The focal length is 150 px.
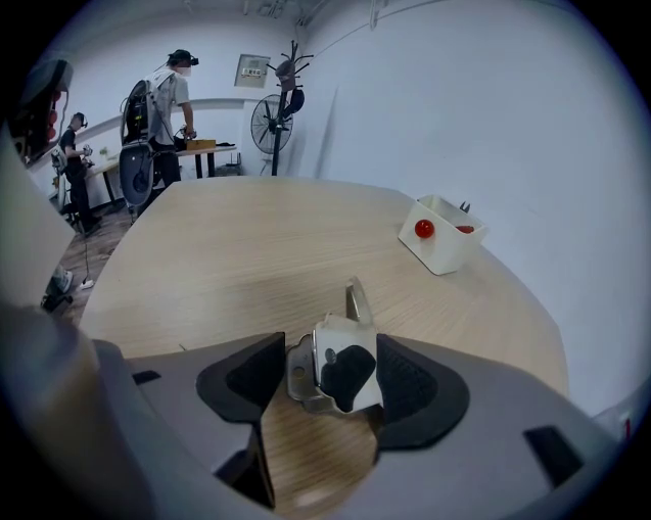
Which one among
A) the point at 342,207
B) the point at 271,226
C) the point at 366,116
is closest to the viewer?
the point at 271,226

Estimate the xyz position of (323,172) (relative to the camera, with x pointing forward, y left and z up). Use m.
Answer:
(1.497, 0.023, 0.929)

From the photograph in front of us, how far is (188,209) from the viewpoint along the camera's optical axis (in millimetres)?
243

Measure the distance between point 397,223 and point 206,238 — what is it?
413mm

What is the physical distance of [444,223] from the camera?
0.664 ft

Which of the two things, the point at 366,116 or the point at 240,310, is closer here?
the point at 240,310

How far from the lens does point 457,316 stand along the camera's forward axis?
0.174m

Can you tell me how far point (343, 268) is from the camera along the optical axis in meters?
0.205

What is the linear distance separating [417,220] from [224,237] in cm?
32.3

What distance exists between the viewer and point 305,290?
0.165 m

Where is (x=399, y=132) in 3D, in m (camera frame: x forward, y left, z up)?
(0.699, -0.432, 0.752)

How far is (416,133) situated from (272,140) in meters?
2.072

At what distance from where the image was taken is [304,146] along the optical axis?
5.796 ft

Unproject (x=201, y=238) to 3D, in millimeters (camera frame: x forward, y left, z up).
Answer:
(192, 183, 32)

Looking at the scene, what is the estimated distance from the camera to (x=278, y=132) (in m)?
1.120

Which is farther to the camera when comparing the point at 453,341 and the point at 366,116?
the point at 366,116

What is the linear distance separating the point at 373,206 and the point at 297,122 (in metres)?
2.399

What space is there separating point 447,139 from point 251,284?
0.945m

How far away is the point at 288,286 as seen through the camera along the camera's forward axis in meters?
0.165

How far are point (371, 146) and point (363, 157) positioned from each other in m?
0.106

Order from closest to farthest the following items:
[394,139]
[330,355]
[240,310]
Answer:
1. [330,355]
2. [240,310]
3. [394,139]

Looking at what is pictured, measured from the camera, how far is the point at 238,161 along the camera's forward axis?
7.144ft
